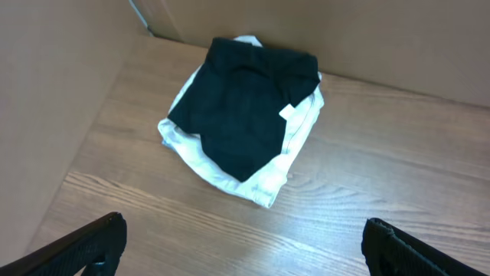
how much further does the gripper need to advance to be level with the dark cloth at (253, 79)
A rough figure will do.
41 cm
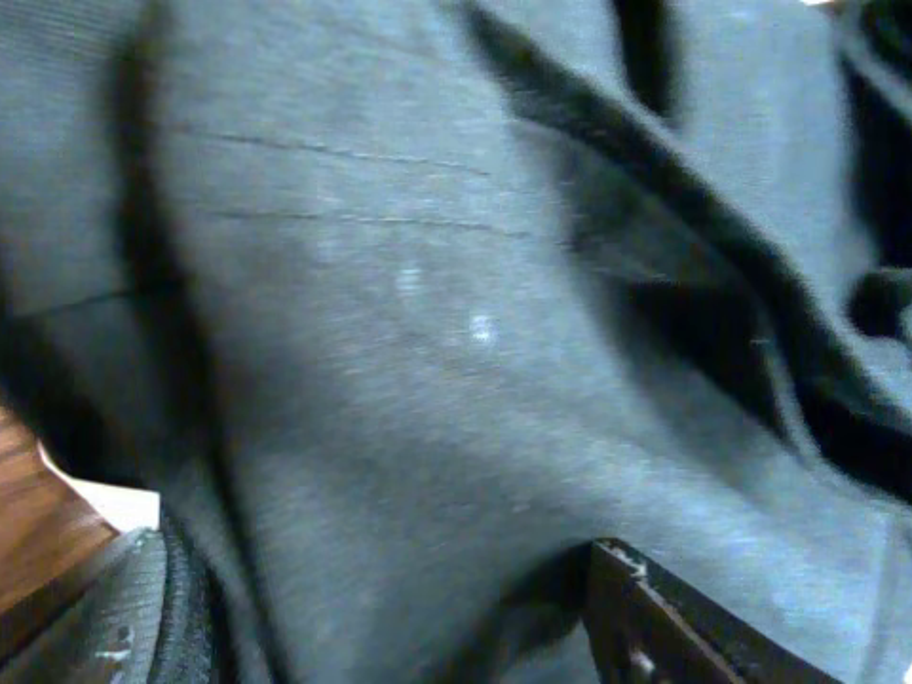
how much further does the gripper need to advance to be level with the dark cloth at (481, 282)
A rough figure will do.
3 cm
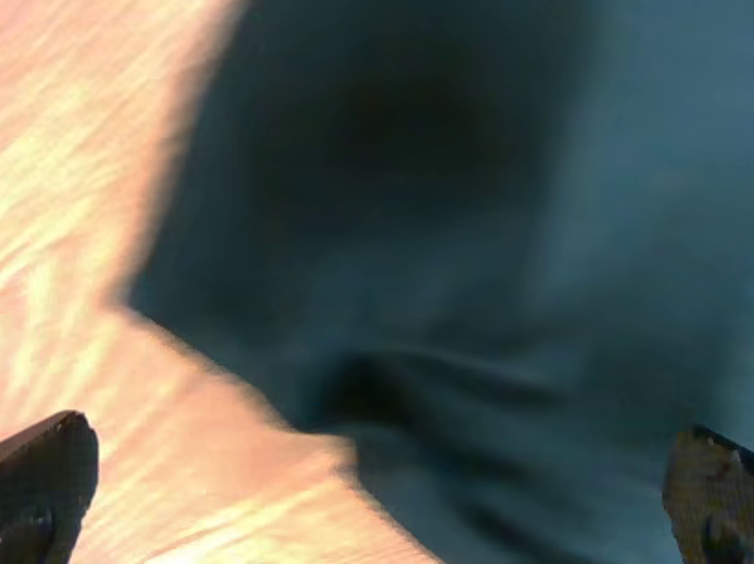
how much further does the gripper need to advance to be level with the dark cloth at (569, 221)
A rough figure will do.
9 cm
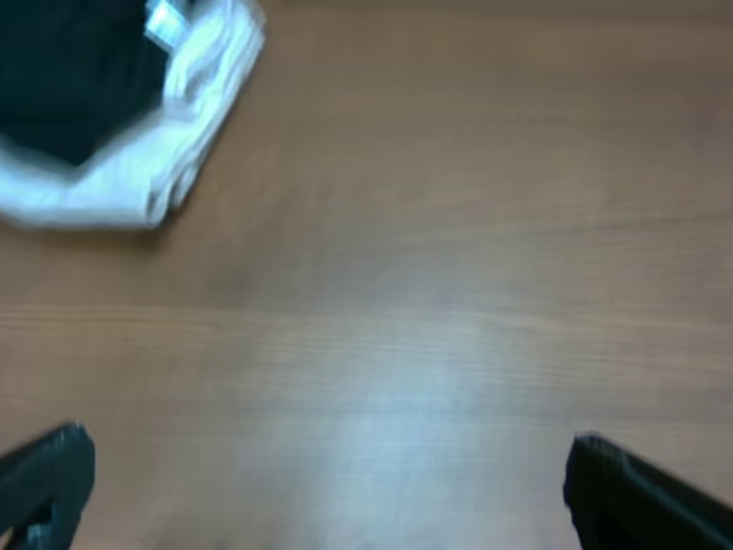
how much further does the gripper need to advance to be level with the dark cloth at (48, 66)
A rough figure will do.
31 cm
